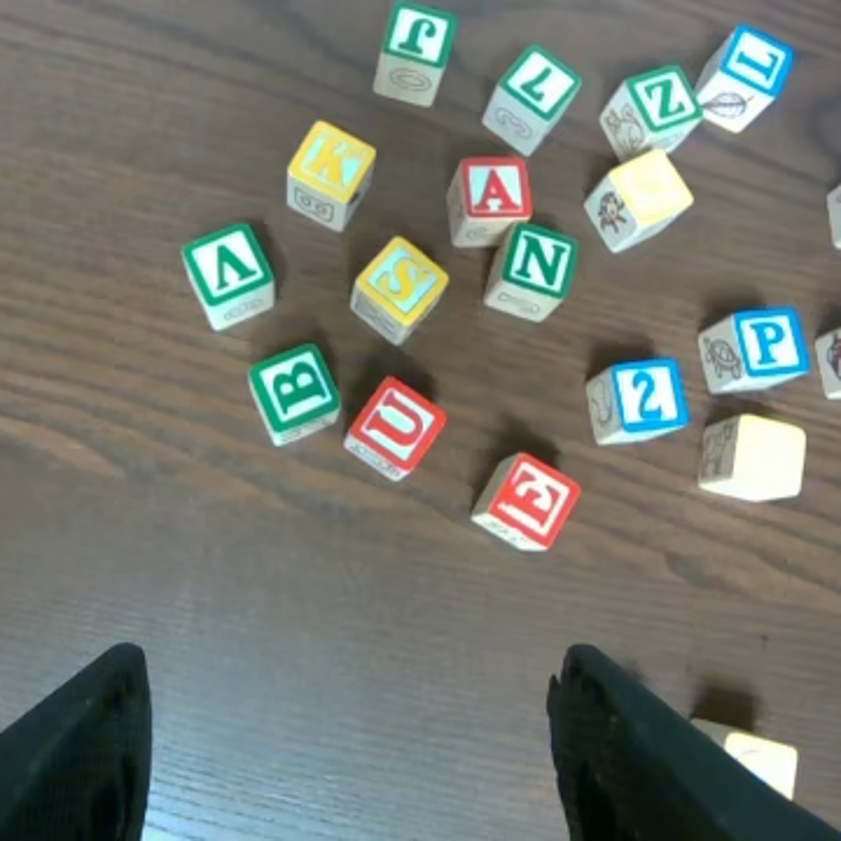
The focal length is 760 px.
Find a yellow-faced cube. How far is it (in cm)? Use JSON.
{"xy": [402, 281], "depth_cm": 31.9}
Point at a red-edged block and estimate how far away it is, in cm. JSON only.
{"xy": [398, 424], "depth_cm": 30.7}
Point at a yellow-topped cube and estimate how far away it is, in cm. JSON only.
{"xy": [636, 202], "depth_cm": 33.7}
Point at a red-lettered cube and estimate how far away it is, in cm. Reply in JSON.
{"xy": [491, 183], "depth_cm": 33.2}
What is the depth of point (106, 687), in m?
0.08
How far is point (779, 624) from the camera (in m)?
0.34
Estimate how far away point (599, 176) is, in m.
0.37
